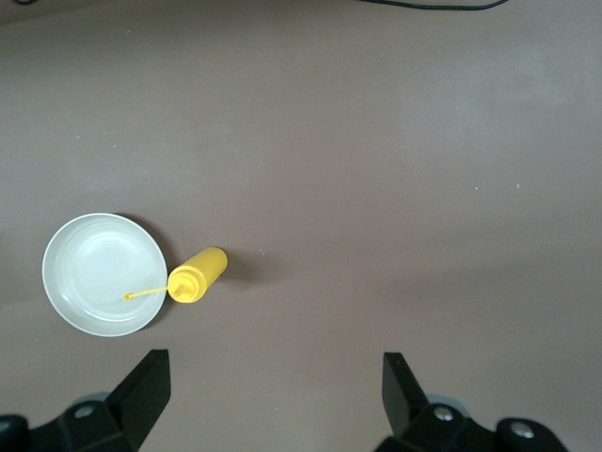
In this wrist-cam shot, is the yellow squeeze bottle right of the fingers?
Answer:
Nope
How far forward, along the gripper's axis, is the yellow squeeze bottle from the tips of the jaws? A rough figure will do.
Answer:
11 inches
